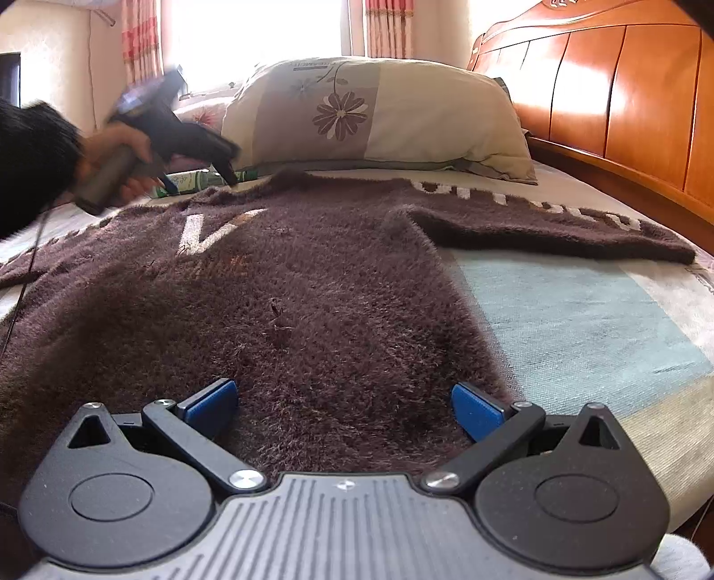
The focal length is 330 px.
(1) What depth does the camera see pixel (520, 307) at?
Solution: 20.7 cm
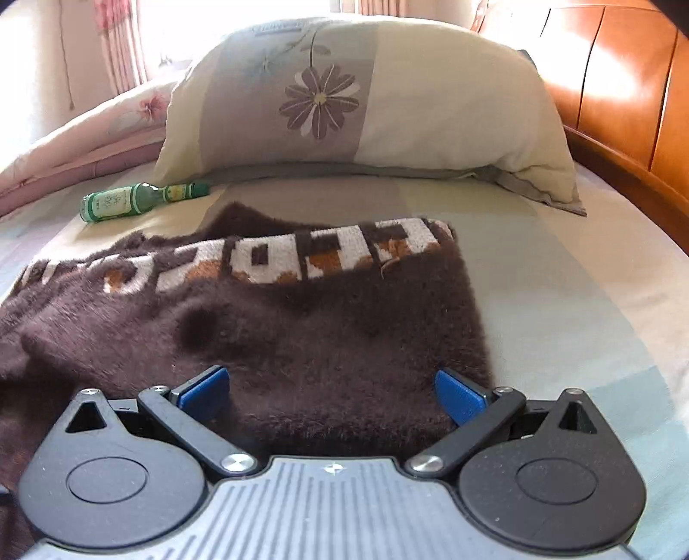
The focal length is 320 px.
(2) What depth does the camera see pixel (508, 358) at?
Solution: 18.2 cm
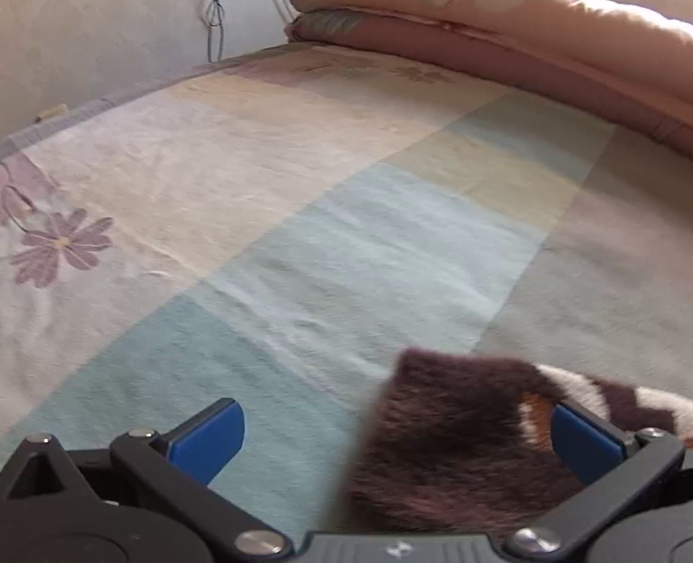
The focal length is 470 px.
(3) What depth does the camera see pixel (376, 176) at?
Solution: 42.0 cm
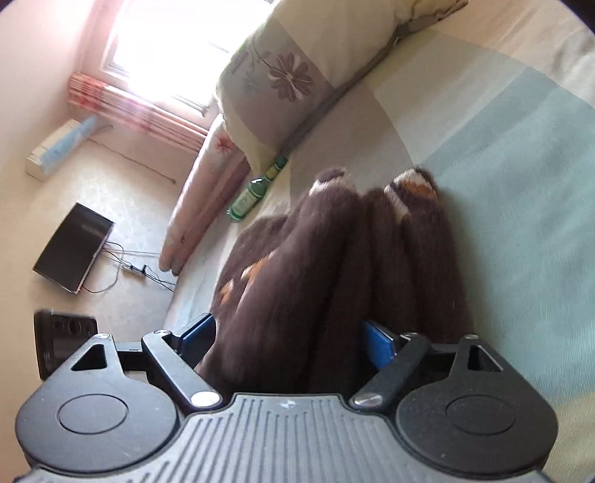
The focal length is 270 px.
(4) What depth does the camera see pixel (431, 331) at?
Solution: 13.5 cm
